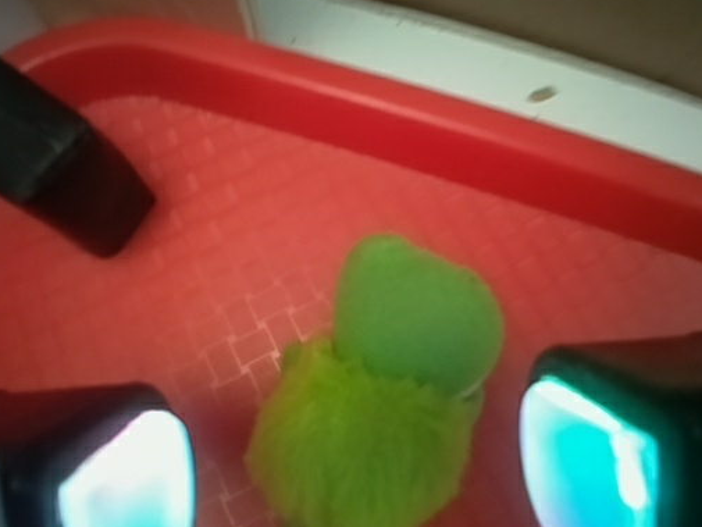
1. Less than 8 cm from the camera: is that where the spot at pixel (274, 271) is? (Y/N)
N.
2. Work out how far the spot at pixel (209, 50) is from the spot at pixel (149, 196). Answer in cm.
About 4.1 cm.
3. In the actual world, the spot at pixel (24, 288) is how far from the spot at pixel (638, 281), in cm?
About 16.8 cm.
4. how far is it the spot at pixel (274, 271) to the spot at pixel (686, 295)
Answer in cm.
About 11.7 cm.
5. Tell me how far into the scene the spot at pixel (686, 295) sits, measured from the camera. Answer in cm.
About 12.5 cm.
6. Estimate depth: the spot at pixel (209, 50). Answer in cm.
About 11.4 cm.
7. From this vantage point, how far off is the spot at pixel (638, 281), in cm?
About 12.5 cm.
